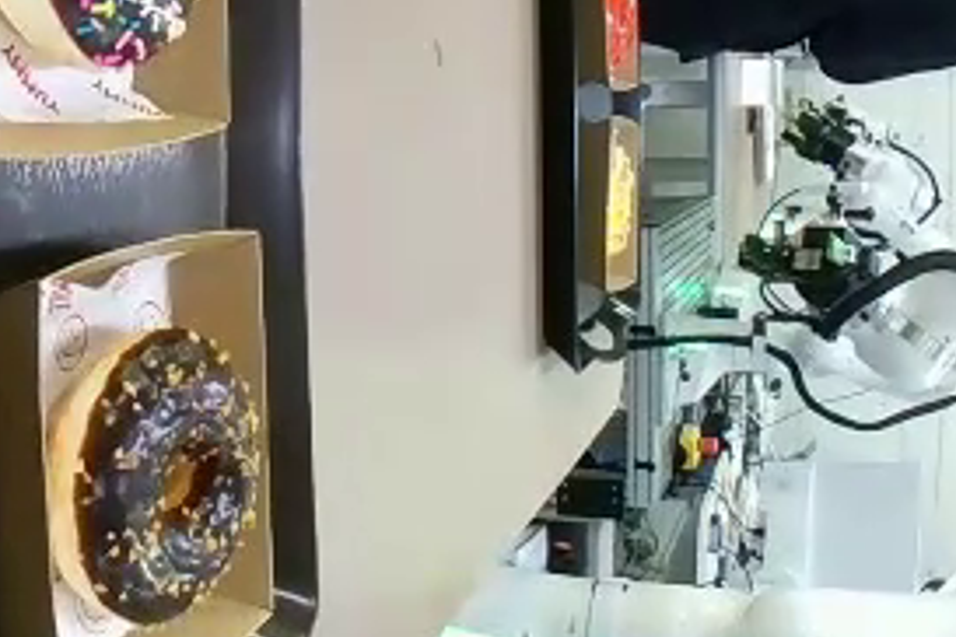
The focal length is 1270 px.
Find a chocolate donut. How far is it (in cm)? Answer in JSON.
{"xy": [169, 477], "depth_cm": 38.6}
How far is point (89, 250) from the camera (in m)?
0.40
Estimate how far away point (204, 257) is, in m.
0.44
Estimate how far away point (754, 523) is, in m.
2.96
